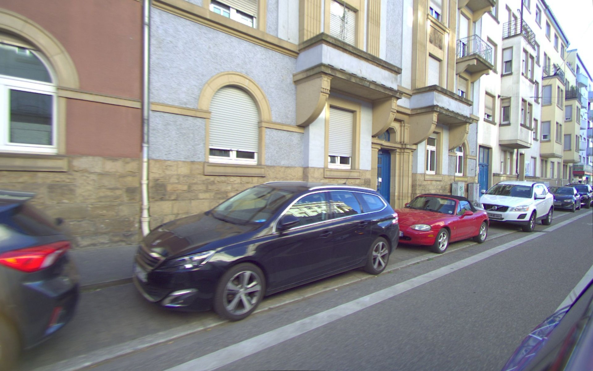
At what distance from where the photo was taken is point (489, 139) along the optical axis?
62.8 ft

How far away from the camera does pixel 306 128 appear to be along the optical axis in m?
9.11

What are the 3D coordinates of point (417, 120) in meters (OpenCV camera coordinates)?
(5.23, -2.49, 12.87)

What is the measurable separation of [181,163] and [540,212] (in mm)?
11815

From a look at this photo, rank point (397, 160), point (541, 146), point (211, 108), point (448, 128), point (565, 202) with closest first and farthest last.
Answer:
point (211, 108) < point (397, 160) < point (448, 128) < point (565, 202) < point (541, 146)

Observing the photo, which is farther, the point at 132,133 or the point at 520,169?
the point at 520,169

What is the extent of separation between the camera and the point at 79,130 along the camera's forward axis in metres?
5.68

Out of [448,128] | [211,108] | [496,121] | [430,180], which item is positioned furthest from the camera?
[496,121]

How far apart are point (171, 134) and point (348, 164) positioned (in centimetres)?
598

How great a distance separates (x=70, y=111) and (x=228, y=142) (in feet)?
10.8

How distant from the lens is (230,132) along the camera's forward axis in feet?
25.6

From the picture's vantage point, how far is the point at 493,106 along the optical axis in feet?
64.8

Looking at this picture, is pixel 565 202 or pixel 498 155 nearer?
pixel 565 202

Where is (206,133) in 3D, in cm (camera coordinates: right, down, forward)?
(-203, -110, 723)

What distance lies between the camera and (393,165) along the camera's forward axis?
12967 mm

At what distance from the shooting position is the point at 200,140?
7.14 metres

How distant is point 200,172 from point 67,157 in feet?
8.23

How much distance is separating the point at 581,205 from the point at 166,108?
2491cm

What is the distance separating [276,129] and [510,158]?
20.7 m

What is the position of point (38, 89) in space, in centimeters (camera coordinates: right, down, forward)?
(-452, -158, 545)

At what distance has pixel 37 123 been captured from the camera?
5451 millimetres

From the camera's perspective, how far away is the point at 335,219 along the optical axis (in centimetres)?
447

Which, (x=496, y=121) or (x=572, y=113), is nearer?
(x=496, y=121)
